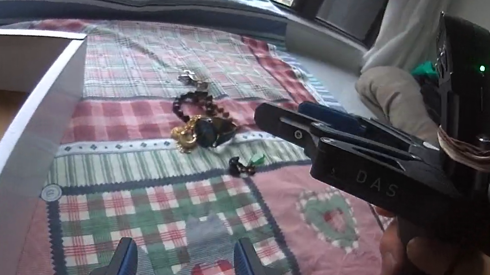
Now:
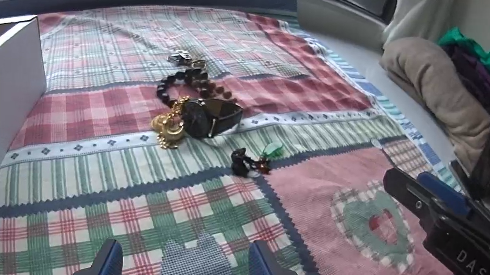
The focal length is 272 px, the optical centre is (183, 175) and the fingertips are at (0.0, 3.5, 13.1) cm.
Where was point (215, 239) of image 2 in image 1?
[218, 216]
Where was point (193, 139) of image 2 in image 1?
[202, 147]
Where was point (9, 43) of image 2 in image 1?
[72, 60]
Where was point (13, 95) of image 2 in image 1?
[64, 101]
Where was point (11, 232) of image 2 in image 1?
[74, 205]
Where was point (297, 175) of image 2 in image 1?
[273, 178]
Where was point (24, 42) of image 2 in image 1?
[78, 58]
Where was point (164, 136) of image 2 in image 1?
[182, 143]
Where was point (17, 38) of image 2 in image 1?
[76, 55]
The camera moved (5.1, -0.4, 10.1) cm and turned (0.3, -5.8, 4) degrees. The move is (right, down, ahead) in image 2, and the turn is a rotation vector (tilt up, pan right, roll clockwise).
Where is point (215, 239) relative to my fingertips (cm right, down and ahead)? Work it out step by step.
Same point in image 1: (218, 216)
Lens distortion: small
Corrected for the turn = (218, 216) rotated by (-0.3, 5.8, -4) degrees = (249, 215)
Parallax in x = 249 - 215 = 34 px
Pixels from centre = 249 - 183 = 66 px
Depth = (focal length * move right - pixels from centre * move ahead) / parallax = (272 * 5.1 - 66 * 10.1) / 34 = (1387.2 - 666.6) / 34 = 720.6 / 34 = 21.2 cm
Right of the camera = (x - centre x) * depth / focal length = (215 - 183) * 21.2 / 272 = 2.5 cm
Down from the camera = (y - centre y) * depth / focal length = (239 - 175) * 21.2 / 272 = 5.0 cm
Offset = (right, down, depth) - fingertips = (2.5, 5.0, 21.2) - (0.0, 3.5, 13.1) = (2.5, 1.5, 8.1) cm
Would the fingertips close on that exact spot? no
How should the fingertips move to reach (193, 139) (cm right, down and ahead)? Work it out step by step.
Same point in image 1: (202, 147)
Lens distortion: small
Corrected for the turn = (202, 147) rotated by (-0.3, 5.8, -4) degrees = (228, 146)
Parallax in x = 228 - 193 = 35 px
Pixels from centre = 228 - 183 = 45 px
Depth = (focal length * move right - pixels from centre * move ahead) / parallax = (272 * 5.1 - 45 * 10.1) / 35 = (1387.2 - 454.5) / 35 = 932.7 / 35 = 26.6 cm
Right of the camera = (x - centre x) * depth / focal length = (193 - 183) * 26.6 / 272 = 1.0 cm
Down from the camera = (y - centre y) * depth / focal length = (139 - 175) * 26.6 / 272 = -3.5 cm
Offset = (right, down, depth) - fingertips = (1.0, -3.5, 26.6) - (0.0, 3.5, 13.1) = (1.0, -7.0, 13.5) cm
Would the fingertips close on that exact spot? no
